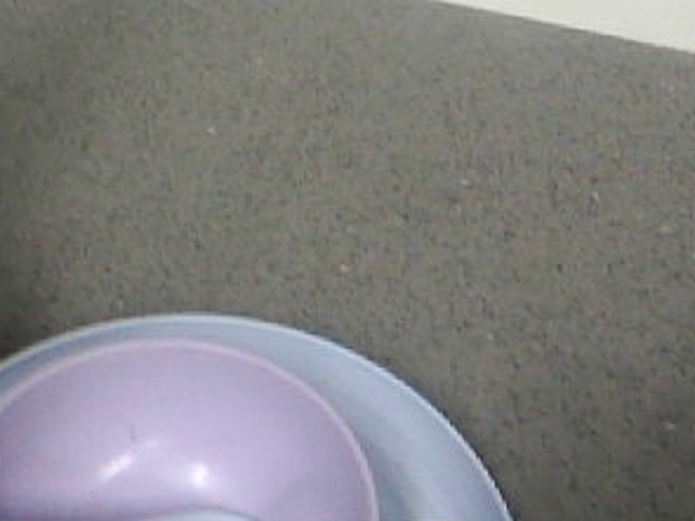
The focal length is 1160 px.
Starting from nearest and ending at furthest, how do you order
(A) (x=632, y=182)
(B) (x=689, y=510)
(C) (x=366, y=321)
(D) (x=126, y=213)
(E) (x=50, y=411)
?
(E) (x=50, y=411) < (B) (x=689, y=510) < (C) (x=366, y=321) < (D) (x=126, y=213) < (A) (x=632, y=182)

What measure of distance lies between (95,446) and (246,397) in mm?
55

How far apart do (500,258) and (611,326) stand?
0.056m

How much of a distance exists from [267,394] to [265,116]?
0.216 metres

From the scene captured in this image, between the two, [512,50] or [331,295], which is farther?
[512,50]

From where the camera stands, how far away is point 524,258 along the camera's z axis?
51.5 cm

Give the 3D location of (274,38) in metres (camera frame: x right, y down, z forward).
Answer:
(-0.038, -0.116, 0.614)

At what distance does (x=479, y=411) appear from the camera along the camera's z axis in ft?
1.489

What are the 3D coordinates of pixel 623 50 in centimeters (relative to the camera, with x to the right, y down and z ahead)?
(14.3, -10.9, 62.6)

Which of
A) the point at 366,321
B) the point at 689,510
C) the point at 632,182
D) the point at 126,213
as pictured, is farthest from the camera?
the point at 632,182

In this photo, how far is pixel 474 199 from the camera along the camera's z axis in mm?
539

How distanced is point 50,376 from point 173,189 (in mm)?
168

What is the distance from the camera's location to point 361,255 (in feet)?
1.665

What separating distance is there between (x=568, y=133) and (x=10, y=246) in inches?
10.65

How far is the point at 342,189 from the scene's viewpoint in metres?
0.537

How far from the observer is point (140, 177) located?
53.2 cm

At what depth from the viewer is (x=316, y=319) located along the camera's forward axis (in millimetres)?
479

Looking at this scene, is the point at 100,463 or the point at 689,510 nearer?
the point at 100,463

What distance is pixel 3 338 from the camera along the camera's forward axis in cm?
46.0

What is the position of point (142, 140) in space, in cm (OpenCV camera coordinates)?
(-9.7, -5.7, 55.0)

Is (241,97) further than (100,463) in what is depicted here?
Yes

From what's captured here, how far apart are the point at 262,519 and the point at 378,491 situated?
42mm

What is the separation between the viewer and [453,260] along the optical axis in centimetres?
51.0
